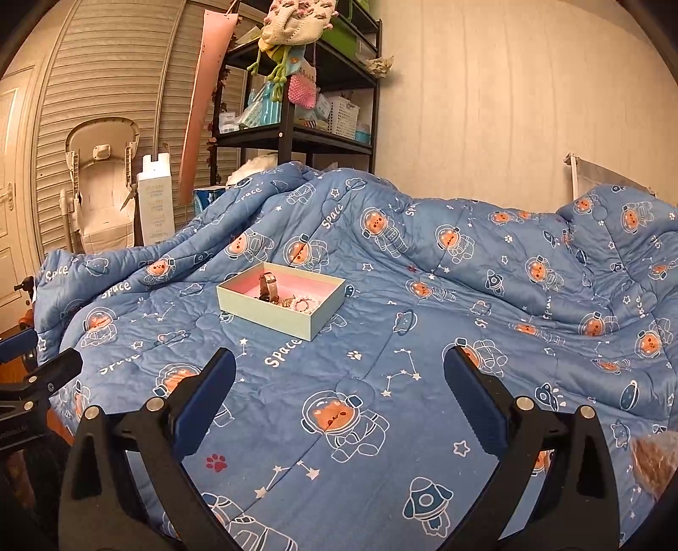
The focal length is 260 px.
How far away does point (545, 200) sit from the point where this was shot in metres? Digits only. 1.022
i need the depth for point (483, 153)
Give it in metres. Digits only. 1.143
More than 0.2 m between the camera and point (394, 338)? Yes.
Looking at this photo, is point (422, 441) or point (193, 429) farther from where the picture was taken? point (422, 441)
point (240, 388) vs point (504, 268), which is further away point (504, 268)
